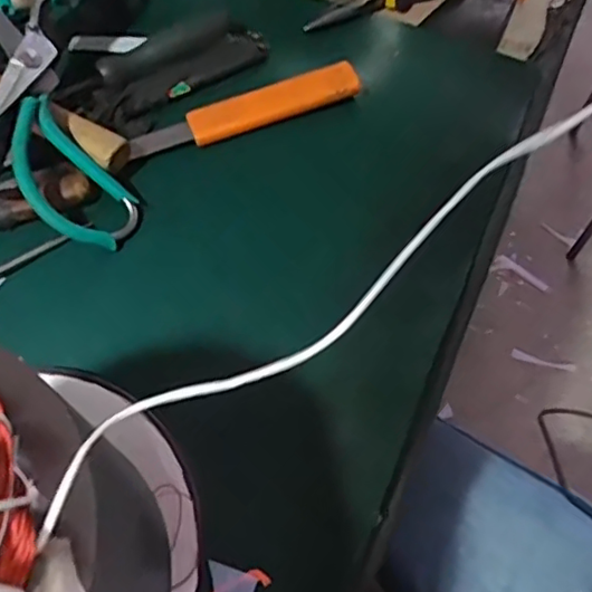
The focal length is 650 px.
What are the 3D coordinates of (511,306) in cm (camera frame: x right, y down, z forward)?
(42.8, 2.2, 128.2)

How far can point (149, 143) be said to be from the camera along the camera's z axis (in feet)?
1.474

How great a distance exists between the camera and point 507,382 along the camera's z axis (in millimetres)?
1194

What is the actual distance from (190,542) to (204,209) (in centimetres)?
21.7

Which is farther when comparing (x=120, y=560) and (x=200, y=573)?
(x=200, y=573)

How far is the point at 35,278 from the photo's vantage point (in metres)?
0.410

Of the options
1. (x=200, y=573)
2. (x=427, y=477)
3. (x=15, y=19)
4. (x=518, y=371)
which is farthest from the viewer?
(x=518, y=371)

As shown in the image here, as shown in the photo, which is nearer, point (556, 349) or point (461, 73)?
point (461, 73)

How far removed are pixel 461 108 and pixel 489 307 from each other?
837mm

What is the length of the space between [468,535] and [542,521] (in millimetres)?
60

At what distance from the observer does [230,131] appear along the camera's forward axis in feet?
1.493

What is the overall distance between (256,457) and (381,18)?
35.1 centimetres

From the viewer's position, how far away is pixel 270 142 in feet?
1.527

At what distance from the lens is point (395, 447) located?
0.355 m

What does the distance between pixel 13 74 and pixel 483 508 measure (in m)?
0.468

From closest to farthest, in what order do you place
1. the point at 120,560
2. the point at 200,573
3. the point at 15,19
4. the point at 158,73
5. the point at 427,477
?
the point at 120,560, the point at 200,573, the point at 15,19, the point at 158,73, the point at 427,477

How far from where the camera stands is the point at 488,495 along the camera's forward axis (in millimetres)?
541

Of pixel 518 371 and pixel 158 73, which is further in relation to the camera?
pixel 518 371

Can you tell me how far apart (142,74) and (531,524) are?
45.2 cm

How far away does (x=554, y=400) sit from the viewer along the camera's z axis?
1.191 meters

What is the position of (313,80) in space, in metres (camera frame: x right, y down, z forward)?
(0.012, -0.147, 0.460)

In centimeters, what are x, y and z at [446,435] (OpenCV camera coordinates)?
(13.8, 12.8, 58.8)

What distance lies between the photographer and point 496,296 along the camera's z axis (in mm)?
1300
